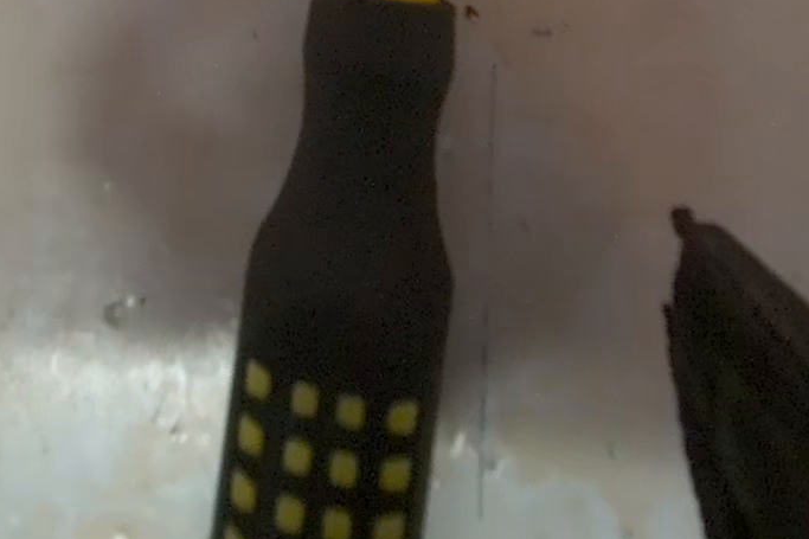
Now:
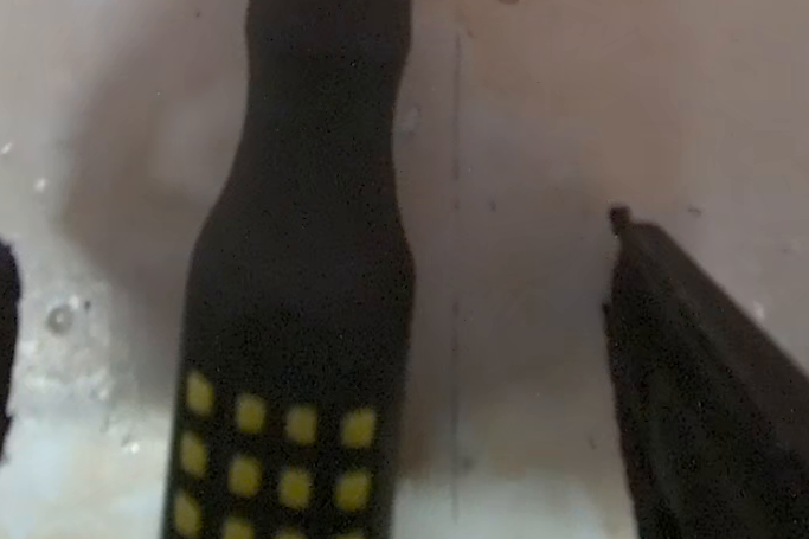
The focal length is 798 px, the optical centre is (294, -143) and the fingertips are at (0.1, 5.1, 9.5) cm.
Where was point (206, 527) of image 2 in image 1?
[261, 502]
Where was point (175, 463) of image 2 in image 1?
[232, 445]
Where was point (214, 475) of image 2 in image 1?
[269, 455]
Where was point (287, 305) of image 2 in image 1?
[338, 304]
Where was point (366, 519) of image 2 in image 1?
[406, 501]
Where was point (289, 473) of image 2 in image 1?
[339, 455]
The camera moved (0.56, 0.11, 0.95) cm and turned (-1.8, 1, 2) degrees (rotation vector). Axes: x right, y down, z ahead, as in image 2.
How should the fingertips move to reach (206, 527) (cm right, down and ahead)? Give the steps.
In image 1: (261, 502)
Lens distortion: small
With the camera's turn undone = (261, 502) rotated by (1.8, -1, -2) degrees = (270, 463)
Disparity in x = 270 - 206 = 64 px
Pixels from centre = 270 - 294 = -24 px
Depth = (focal length * move right - pixels from centre * move ahead) / disparity = (798 * 0.56 - (-24) * 0.95) / 64 = (446.88 - (-22.8)) / 64 = 469.68 / 64 = 7.3 cm
Right of the camera: about -0.8 cm
Down from the camera: about 5.8 cm
Offset = (right, down, depth) - fingertips = (-0.8, 5.8, 7.3) - (0.1, 5.1, 9.5) = (-0.9, 0.7, -2.2) cm
Between the fingers? yes
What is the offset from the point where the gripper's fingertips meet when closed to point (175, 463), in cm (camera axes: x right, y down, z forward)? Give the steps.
In image 1: (232, 445)
Lens distortion: small
With the camera's turn undone = (232, 445) rotated by (1.8, -1, -2) degrees = (239, 410)
Disparity in x = 239 - 175 = 64 px
Pixels from centre = 239 - 294 = -55 px
Depth = (focal length * move right - pixels from centre * move ahead) / disparity = (798 * 0.56 - (-55) * 0.95) / 64 = (446.88 - (-52.25)) / 64 = 499.13 / 64 = 7.8 cm
Right of the camera: about -1.2 cm
Down from the camera: about 5.5 cm
Offset = (right, down, depth) - fingertips = (-1.2, 5.5, 7.8) - (0.1, 5.1, 9.5) = (-1.3, 0.4, -1.7) cm
Between the fingers? yes
